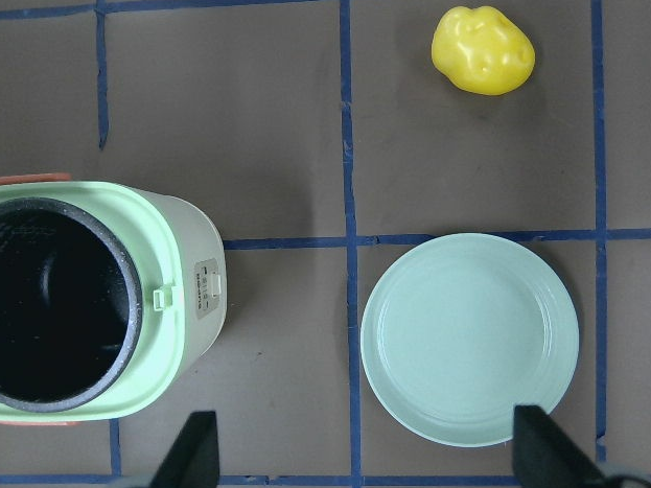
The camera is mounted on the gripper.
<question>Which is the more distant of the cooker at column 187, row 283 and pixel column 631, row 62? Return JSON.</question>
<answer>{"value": "pixel column 631, row 62"}</answer>
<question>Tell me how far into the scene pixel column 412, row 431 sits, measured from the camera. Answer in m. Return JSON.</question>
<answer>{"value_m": 0.465}</answer>
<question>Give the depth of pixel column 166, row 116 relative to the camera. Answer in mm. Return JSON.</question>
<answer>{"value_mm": 484}</answer>
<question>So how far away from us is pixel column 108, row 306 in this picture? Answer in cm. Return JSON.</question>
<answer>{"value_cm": 44.2}</answer>
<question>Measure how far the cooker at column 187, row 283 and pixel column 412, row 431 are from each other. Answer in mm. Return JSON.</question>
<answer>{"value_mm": 267}</answer>
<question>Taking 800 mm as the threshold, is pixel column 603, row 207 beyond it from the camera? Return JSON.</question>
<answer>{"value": false}</answer>
